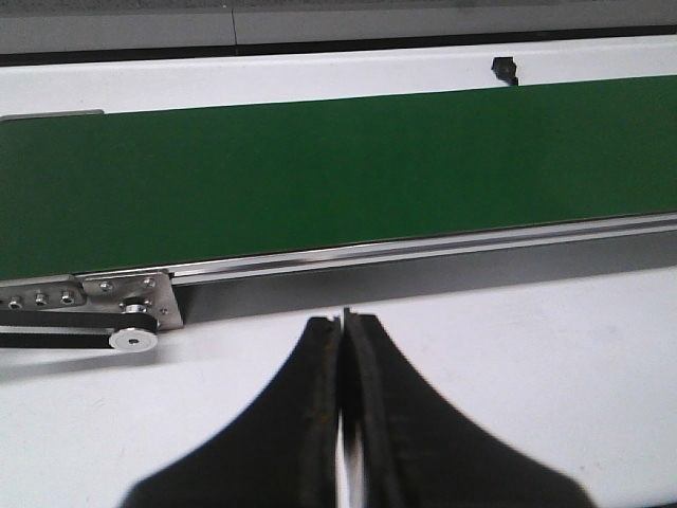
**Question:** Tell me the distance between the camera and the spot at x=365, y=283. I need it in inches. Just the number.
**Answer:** 15.7

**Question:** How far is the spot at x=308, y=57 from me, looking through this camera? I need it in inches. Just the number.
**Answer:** 23.0

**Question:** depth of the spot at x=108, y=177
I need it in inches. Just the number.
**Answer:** 14.1

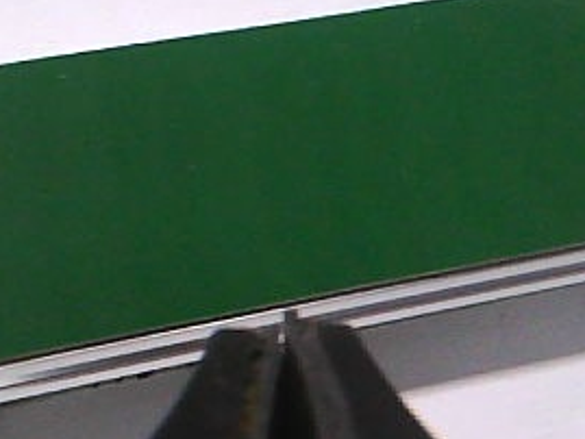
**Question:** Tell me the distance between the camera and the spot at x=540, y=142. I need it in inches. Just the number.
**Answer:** 16.5

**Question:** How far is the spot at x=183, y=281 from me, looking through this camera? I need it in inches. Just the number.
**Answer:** 14.6

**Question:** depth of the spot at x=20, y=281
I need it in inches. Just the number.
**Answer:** 14.6

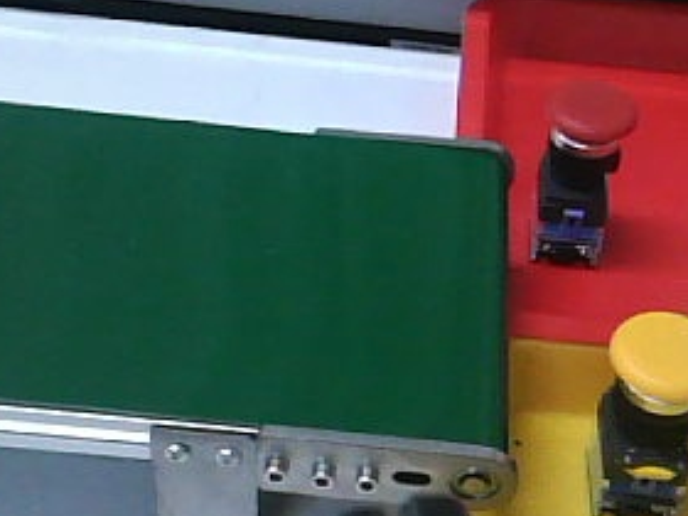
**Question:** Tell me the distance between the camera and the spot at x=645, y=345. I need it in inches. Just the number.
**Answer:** 15.4

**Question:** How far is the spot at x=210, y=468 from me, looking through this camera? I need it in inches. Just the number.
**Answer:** 15.0

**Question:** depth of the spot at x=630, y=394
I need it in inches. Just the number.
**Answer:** 15.3

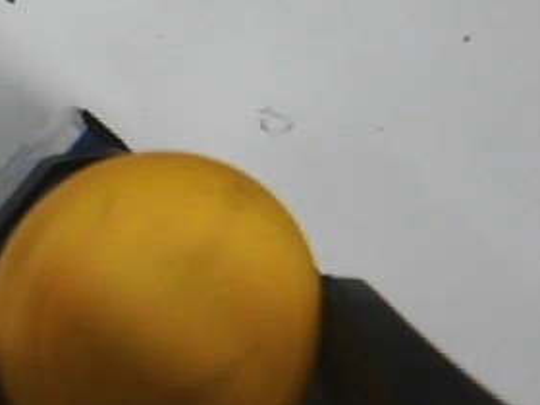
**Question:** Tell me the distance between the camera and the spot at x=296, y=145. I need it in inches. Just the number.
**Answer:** 9.2

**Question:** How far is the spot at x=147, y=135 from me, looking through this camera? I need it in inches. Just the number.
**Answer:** 8.7

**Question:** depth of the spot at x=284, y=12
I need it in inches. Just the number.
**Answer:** 9.0

